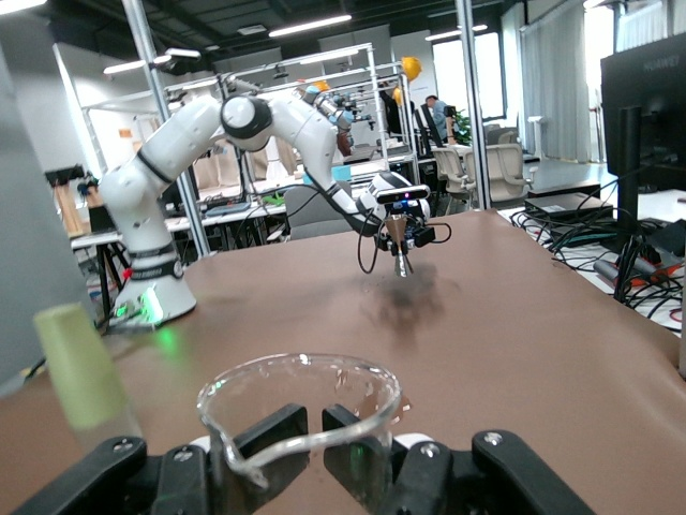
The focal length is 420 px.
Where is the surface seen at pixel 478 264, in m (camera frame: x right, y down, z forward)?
(0.341, 0.014, 1.060)

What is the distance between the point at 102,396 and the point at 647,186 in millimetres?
1182

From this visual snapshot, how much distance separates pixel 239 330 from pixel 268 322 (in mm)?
67

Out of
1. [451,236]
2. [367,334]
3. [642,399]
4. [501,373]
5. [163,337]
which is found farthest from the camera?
[451,236]

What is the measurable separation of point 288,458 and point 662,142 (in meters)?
1.119

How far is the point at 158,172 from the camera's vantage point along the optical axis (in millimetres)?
1003

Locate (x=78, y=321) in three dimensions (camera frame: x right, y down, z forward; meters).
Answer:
(-0.332, 0.077, 0.511)

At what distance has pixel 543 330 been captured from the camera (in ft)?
2.301

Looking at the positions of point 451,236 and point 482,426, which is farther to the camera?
point 451,236

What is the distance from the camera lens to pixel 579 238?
106.8 cm

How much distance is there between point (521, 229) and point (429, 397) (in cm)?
87.6

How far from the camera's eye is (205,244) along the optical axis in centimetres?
175.1

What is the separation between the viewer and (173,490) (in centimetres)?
9.7

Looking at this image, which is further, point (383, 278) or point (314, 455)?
point (383, 278)

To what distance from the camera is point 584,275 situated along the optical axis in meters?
0.900

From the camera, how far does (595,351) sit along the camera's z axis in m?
0.618

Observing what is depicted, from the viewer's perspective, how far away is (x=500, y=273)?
979 mm
